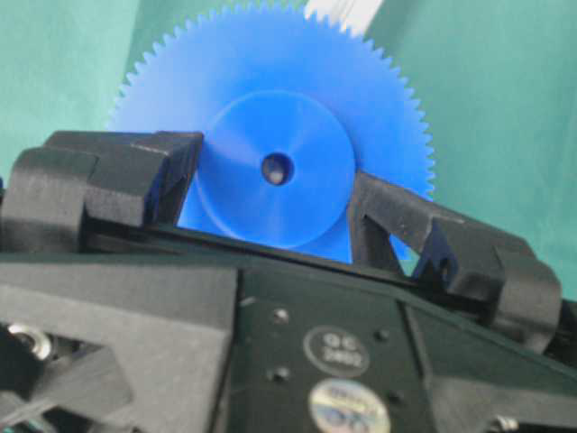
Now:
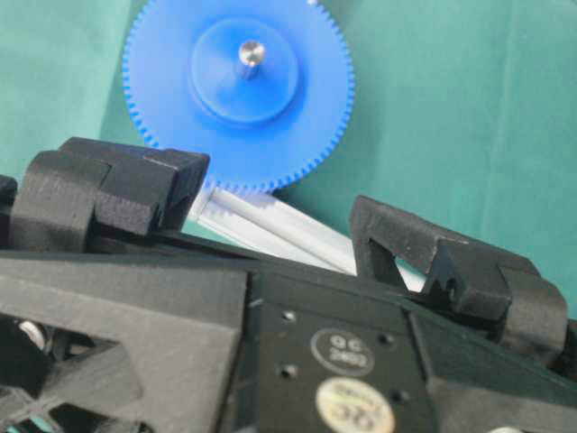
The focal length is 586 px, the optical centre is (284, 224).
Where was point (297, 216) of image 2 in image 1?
hidden
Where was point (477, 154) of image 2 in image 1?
[539, 233]
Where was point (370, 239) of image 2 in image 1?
moved
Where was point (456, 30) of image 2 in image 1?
[530, 84]
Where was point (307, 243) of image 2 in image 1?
hidden
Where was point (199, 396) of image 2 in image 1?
moved
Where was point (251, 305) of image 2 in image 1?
on the gripper
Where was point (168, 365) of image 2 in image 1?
moved
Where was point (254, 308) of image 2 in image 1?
on the gripper
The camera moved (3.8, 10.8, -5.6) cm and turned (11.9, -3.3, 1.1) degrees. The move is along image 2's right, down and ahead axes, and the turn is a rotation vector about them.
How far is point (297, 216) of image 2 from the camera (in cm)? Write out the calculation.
Match in image 1: hidden, so can't triangulate
Depth by eye ≈ 30.4 cm
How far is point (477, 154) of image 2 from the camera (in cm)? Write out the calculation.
Match in image 1: (539, 233)
Lens distortion: small
Without the rotation = (539, 233) rotated by (-11.9, 3.3, -1.1) degrees = (589, 353)
Disparity in y = 353 - 154 = 199 px
Pixels from centre = 353 - 224 = 129 px
Depth = (focal length × move down - pixels from centre × move ahead) / disparity = (586 × 10.8 - 129 × (-5.6)) / 199 = (6328.8 - (-722.4)) / 199 = 7051.2 / 199 = 35.4 cm
